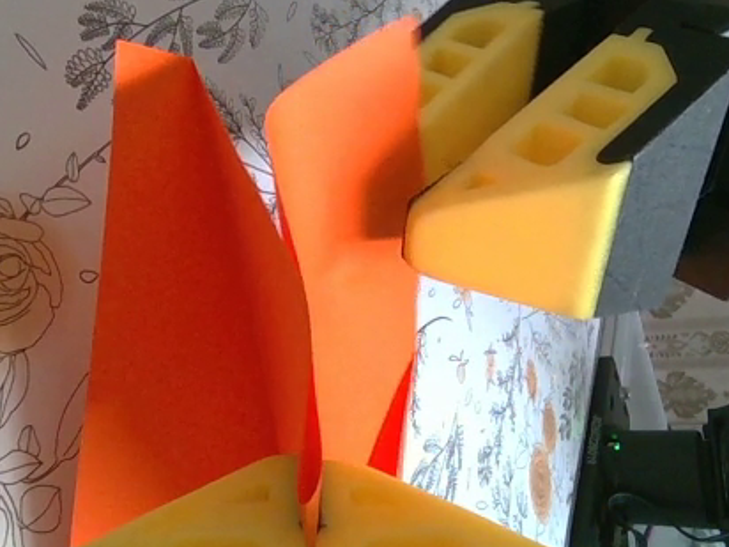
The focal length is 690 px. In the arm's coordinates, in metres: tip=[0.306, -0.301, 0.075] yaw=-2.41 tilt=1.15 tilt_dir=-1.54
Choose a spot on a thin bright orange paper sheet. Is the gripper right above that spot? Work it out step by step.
Thin bright orange paper sheet: pixel (245, 347)
Spot straight below the gripper: (41, 490)
Gap right in the image ≈ 0.014 m
Gap up in the image ≈ 0.024 m
Image right, in the arm's axes = (cos(yaw), sin(yaw)) = (cos(-2.41), sin(-2.41)) = (-0.744, -0.668)
Image up, in the arm's axes = (-sin(yaw), cos(yaw)) = (0.668, -0.744)
Move = gap right × image right + gap up × image up = 0.014 × (-0.744, -0.668) + 0.024 × (0.668, -0.744) = (0.006, -0.027) m
Target = tip + move = (0.306, -0.301) + (0.006, -0.027) = (0.312, -0.328) m
Distance to move = √(0.006² + (-0.027)²) = 0.028 m
Lined up (within 0.02 m)? 0.028 ≥ 0.02, so no
